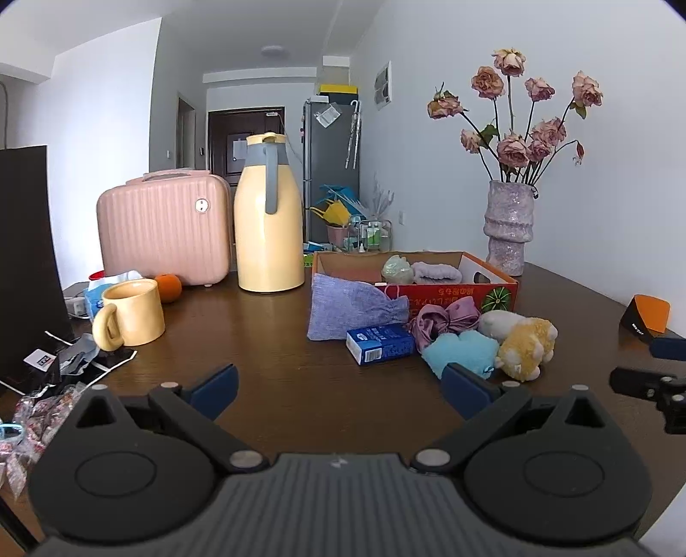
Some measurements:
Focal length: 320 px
### is the tall yellow jug over 90 mm wide
Answer in JSON.
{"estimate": true}

### Can you estimate how far the pink bag at (167,221) is from the blue carton at (382,343)? Give it in mm. Answer in JSON.
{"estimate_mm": 488}

### What's the distance to the tall yellow jug from the camera position? Give it in mm. Answer in JSON.
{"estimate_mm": 552}

### Could you check which is nearer to the camera, the pink bag at (167,221) or the blue carton? Answer in JSON.
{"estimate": "blue carton"}

